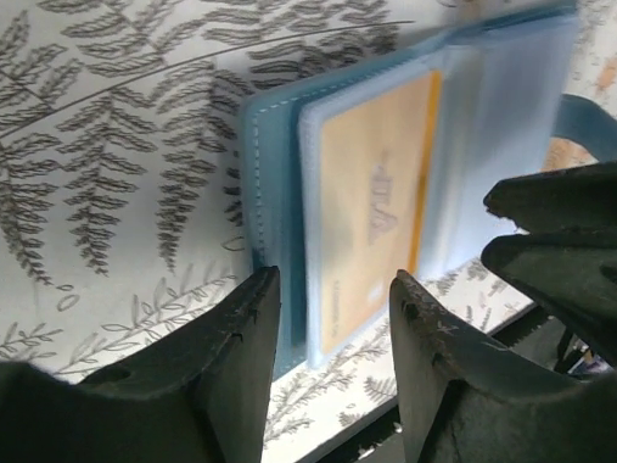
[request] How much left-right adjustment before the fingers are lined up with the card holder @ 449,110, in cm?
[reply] 3.8 cm right
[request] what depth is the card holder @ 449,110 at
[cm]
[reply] about 17.1 cm
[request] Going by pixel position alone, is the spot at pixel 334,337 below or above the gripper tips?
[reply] below
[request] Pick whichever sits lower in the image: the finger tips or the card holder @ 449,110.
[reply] the finger tips
